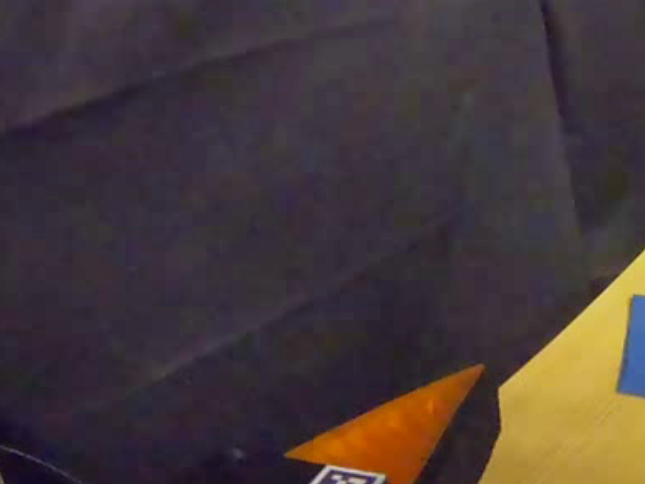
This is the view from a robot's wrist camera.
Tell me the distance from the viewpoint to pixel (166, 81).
The depth is 62.5 cm.

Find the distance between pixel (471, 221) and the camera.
Approximately 87.7 cm.

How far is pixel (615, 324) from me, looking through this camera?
About 43.2 cm from the camera.

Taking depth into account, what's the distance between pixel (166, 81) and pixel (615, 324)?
About 58.3 cm.

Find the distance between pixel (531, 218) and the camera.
Somewhere near 92.3 cm.

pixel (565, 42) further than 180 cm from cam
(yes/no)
no

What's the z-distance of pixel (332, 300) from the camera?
83.4 cm.

